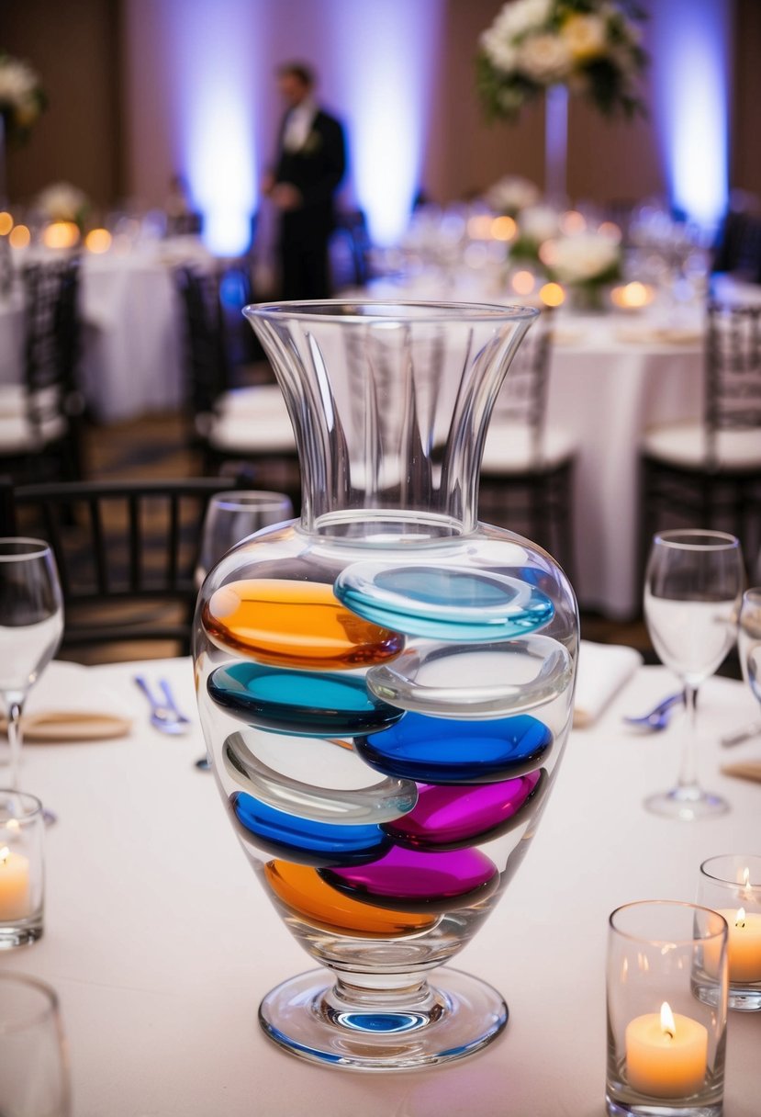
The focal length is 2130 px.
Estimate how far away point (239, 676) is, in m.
1.013
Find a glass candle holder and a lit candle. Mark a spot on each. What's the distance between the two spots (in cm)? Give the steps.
Glass candle holder: at (741, 919), depth ~ 109.6 cm
Lit candle: at (666, 1054), depth ~ 97.7 cm
Difference in the image plane ~ 6.9 cm
Depth difference = 109.6 - 97.7 = 11.9 cm
Straight-line distance = sqrt(difference in the image plane**2 + depth difference**2) = sqrt(6.9**2 + 11.9**2) = 13.8 cm
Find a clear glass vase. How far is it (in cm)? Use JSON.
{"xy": [384, 682], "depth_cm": 98.7}
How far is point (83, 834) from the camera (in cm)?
128.2
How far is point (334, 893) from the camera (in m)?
1.020
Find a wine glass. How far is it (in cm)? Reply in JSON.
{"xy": [692, 637], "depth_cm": 136.3}
